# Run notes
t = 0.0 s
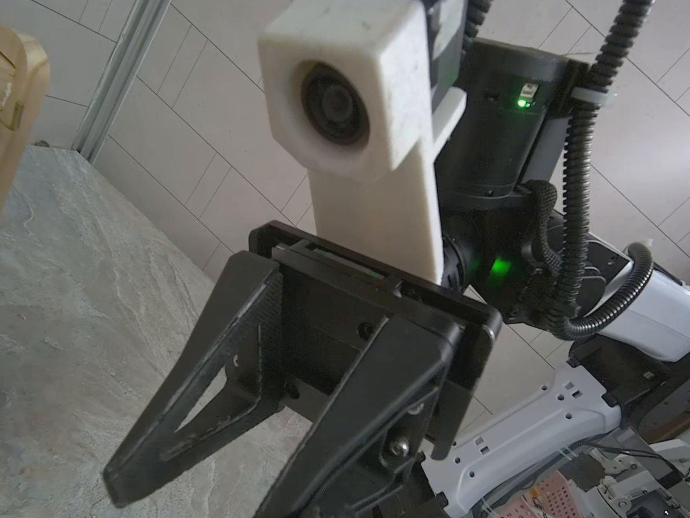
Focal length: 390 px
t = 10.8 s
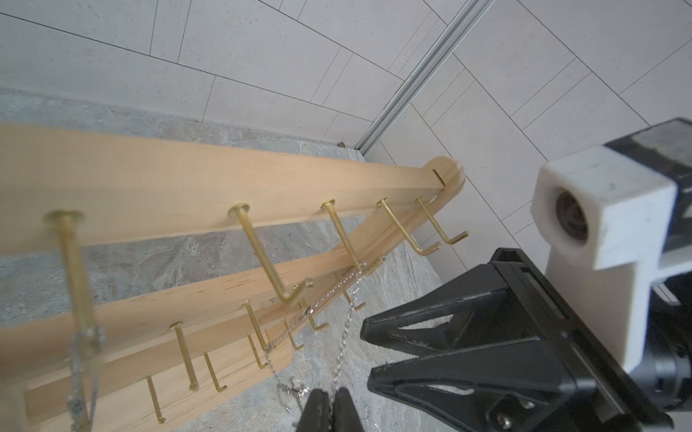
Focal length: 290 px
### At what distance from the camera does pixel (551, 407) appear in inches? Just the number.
5.0

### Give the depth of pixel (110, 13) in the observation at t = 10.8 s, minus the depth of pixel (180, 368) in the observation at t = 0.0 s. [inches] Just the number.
9.7

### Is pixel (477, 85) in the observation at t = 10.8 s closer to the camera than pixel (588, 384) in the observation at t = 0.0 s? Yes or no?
No.

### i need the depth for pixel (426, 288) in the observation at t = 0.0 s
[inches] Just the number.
5.5

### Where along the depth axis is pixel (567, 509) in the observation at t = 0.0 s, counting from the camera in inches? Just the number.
32.2

